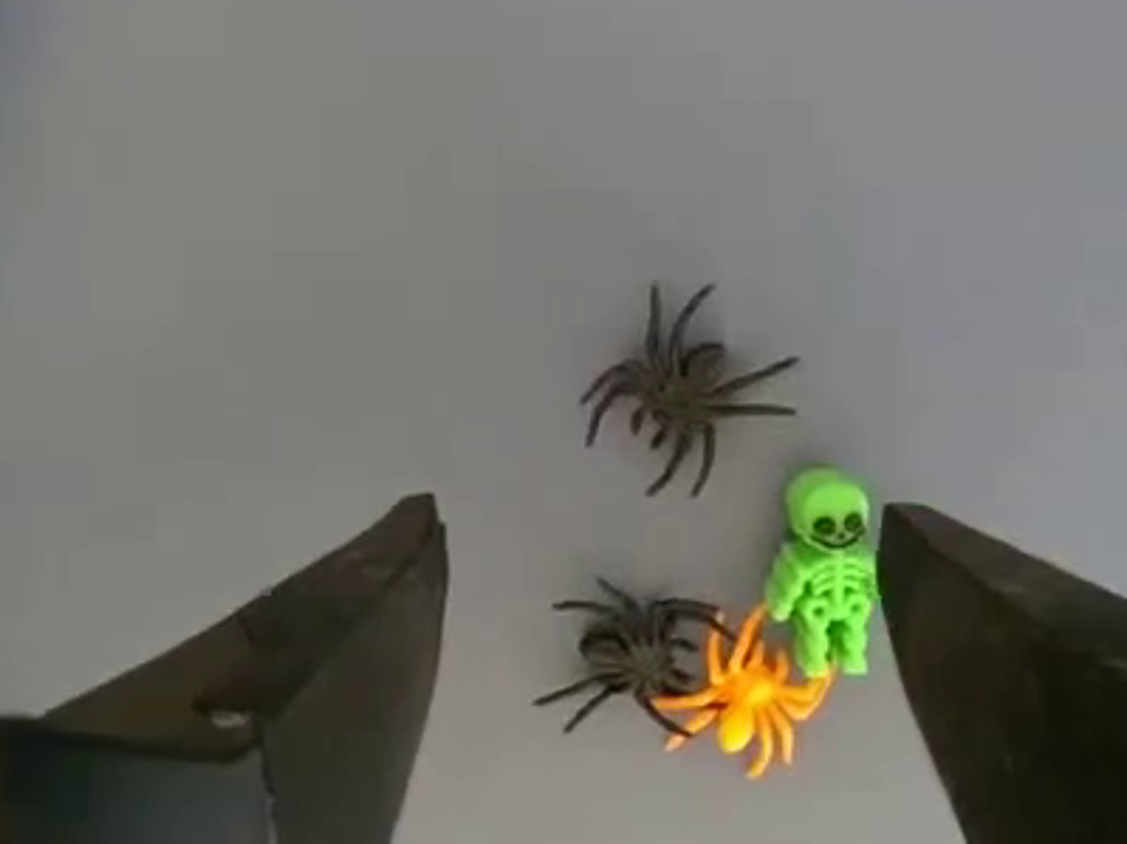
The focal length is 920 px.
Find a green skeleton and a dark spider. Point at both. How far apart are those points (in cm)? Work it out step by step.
Green skeleton: at (820, 580), depth ≈ 15.2 cm
Dark spider: at (676, 390), depth ≈ 15.1 cm
Gap in the image plane ≈ 4.0 cm
Depth gap = 15.2 - 15.1 = 0.1 cm
Distance = sqrt(gap in the image plane^2 + depth gap^2) = sqrt(4.0^2 + 0.1^2) = 4.0 cm
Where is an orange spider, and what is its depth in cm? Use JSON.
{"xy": [747, 701], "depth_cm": 16.4}
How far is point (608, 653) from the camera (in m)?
0.162
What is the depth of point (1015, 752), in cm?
7.6
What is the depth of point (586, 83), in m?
0.141
